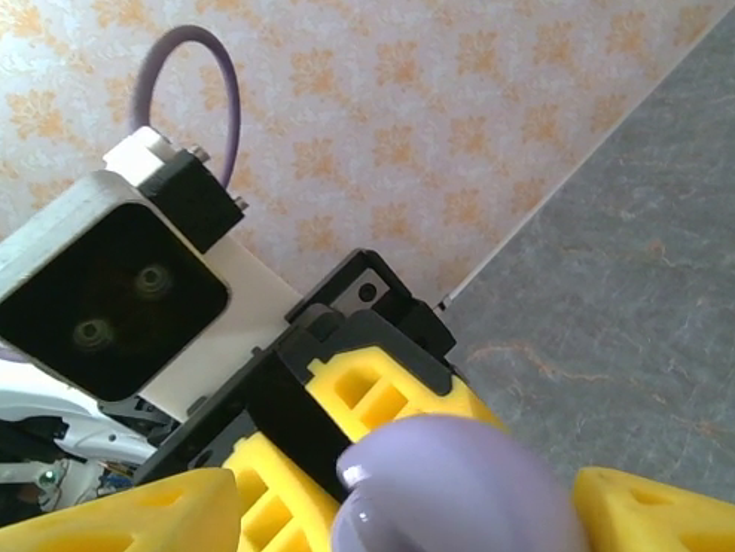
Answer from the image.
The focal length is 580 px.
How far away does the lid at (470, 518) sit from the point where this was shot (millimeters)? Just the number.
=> 81
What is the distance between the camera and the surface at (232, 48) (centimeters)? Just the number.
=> 61.0
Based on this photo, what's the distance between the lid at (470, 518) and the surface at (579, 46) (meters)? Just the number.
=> 0.711
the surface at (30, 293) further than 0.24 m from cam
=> no
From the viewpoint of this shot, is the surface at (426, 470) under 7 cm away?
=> no
